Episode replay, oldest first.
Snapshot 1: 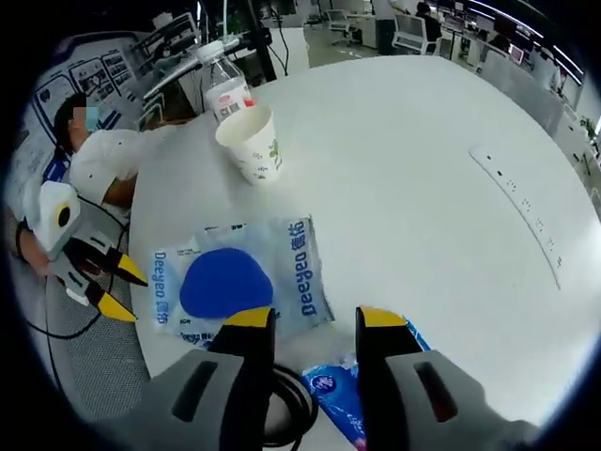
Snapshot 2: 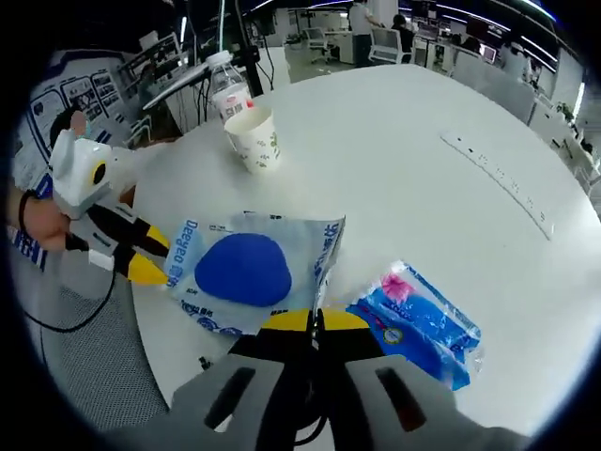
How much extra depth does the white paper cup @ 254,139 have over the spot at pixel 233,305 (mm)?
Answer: 46
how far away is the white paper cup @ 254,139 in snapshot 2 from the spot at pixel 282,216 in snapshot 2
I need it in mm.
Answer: 99
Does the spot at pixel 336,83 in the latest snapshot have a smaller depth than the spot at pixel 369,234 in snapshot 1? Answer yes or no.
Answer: no
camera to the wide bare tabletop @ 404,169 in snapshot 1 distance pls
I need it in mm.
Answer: 225
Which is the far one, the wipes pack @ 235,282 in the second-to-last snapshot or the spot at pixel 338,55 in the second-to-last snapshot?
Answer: spot at pixel 338,55 in the second-to-last snapshot
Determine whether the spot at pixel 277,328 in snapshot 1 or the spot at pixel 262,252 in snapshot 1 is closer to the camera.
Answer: spot at pixel 277,328 in snapshot 1
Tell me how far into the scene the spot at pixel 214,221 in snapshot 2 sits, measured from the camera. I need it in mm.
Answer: 237
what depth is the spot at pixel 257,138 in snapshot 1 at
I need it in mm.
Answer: 174
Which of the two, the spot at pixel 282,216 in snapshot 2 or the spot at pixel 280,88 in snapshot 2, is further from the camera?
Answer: spot at pixel 280,88 in snapshot 2
